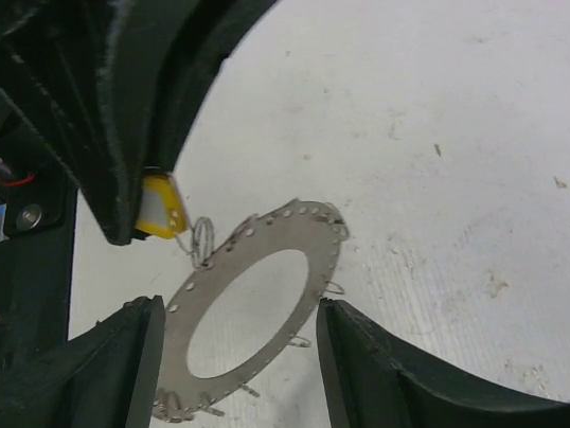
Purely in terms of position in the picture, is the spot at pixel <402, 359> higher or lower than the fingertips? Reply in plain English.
The spot at pixel <402, 359> is lower in the picture.

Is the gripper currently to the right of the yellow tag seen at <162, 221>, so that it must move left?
Yep

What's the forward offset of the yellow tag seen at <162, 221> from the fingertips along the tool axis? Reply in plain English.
The gripper's remaining advance to be level with the yellow tag seen at <162, 221> is 0.030 m.

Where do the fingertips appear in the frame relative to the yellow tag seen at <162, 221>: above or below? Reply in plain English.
The fingertips appear below the yellow tag seen at <162, 221> in the frame.

